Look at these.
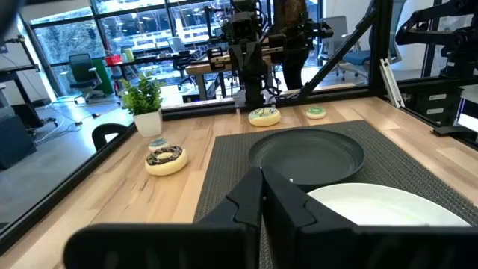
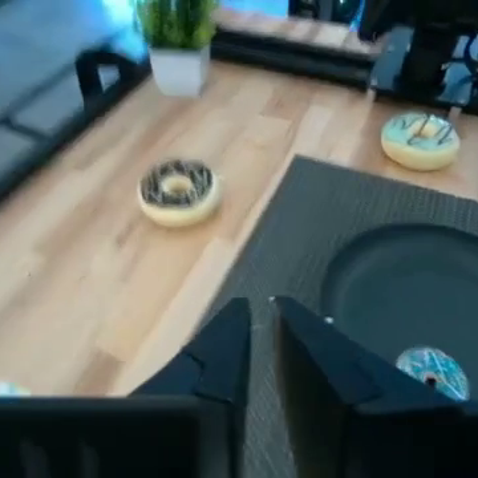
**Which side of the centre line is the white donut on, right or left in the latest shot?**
right

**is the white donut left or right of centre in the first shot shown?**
left

